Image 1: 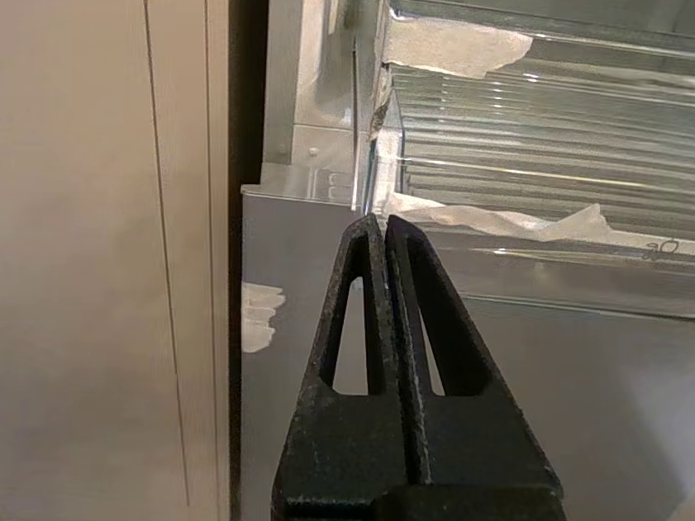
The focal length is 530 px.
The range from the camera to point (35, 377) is 72.8 cm.
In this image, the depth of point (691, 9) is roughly 46.1 cm.
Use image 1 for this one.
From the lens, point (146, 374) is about 72.1 cm away.
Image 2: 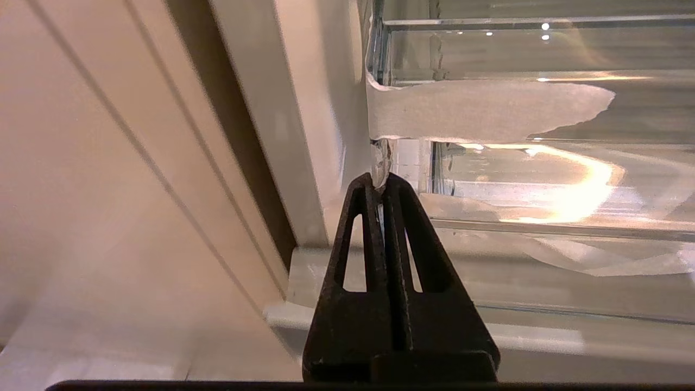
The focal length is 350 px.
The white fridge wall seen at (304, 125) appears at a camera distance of 18.8 cm.
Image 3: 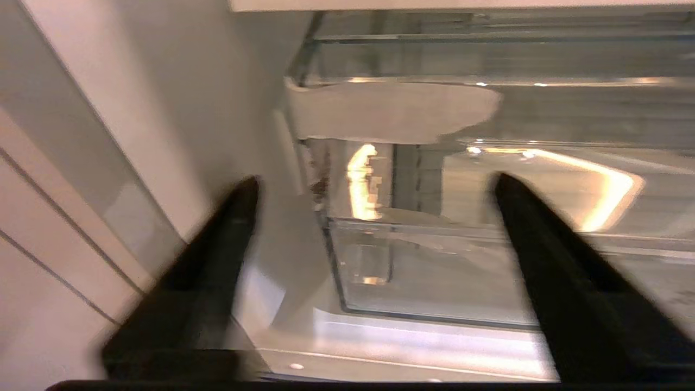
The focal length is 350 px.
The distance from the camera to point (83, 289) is 25.1 cm.
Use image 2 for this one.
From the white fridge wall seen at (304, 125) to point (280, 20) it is 5.4 cm.
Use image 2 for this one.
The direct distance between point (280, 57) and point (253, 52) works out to 1.2 cm.
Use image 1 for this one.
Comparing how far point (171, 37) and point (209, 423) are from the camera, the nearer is point (171, 37).
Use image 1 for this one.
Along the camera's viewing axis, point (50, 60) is 47.6 cm out.
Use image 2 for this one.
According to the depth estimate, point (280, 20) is 14.9 cm from the camera.
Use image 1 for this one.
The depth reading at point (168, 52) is 47.3 cm.
